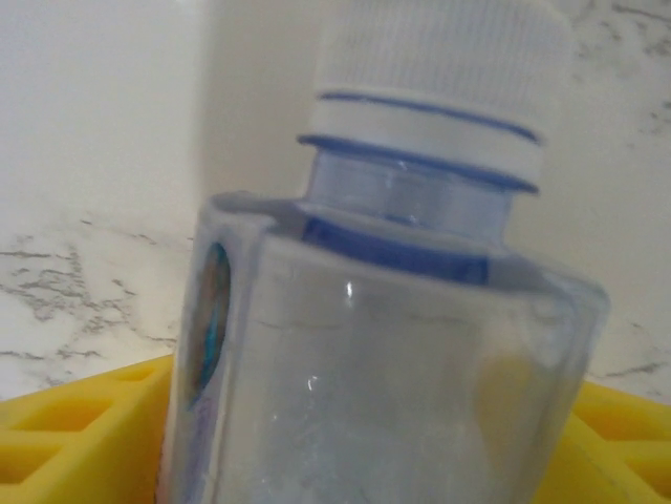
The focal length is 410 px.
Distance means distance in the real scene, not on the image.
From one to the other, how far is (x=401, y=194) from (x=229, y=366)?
47 mm

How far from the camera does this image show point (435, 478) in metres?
0.06

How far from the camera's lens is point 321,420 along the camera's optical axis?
2.39 inches

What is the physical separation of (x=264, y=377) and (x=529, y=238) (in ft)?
0.20

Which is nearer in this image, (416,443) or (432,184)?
(416,443)

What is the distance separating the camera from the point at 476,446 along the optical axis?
0.207 feet

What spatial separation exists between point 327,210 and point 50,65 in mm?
67

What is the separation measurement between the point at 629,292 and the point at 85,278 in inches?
4.85

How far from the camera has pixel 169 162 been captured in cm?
8.9

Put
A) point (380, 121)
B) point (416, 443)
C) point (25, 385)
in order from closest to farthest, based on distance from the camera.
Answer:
point (416, 443)
point (380, 121)
point (25, 385)

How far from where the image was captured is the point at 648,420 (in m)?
0.07

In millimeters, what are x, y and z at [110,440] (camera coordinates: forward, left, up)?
(61, 33, -28)

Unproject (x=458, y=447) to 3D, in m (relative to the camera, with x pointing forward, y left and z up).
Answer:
(0.062, -0.019, -0.030)

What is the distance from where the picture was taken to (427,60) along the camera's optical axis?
7.6 cm

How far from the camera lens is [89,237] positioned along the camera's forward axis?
0.310 ft

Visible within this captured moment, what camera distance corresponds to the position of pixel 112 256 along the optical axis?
3.74 inches

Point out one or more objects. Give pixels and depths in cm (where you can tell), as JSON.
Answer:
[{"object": "clear bottle", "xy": [388, 357]}, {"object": "white cap", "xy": [440, 72], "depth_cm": 7.7}]
